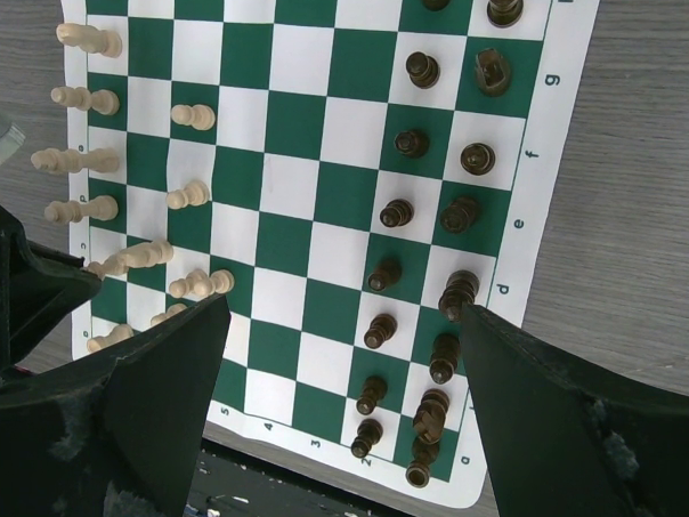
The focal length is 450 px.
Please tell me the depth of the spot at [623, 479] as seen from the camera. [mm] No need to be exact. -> About 62 millimeters
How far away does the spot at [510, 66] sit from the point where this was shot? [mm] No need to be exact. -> About 223 millimeters
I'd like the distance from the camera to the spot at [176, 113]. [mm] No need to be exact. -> About 265 millimeters
